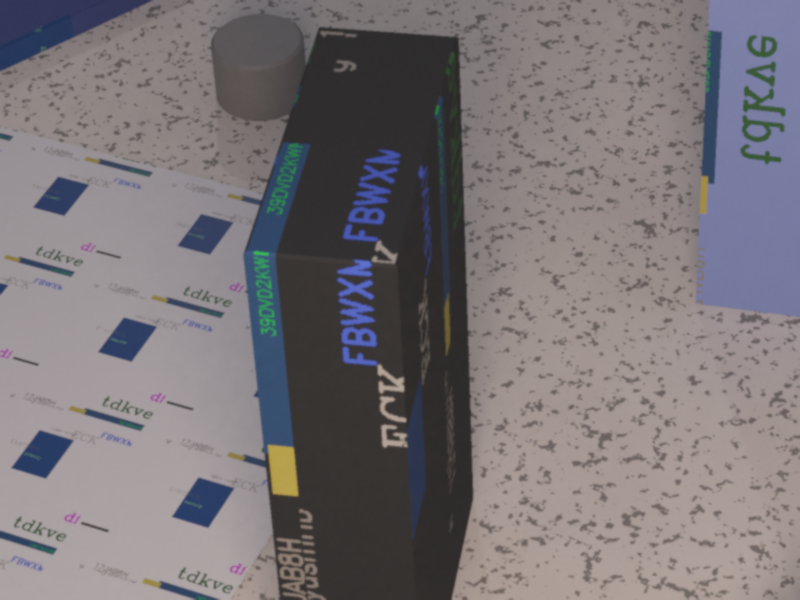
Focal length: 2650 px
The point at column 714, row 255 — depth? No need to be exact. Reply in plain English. About 34 in.
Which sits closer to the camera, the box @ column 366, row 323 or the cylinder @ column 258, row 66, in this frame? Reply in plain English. Looks like the box.
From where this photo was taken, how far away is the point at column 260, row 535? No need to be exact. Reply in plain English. Roughly 32 in from the viewpoint.
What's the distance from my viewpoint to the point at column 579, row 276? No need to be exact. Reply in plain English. The point at column 579, row 276 sits about 35 in away.
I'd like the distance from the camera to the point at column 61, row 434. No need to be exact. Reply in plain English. Around 33 in.
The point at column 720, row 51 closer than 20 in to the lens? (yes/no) no
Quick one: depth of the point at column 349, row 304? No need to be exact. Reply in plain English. Roughly 25 in from the viewpoint.
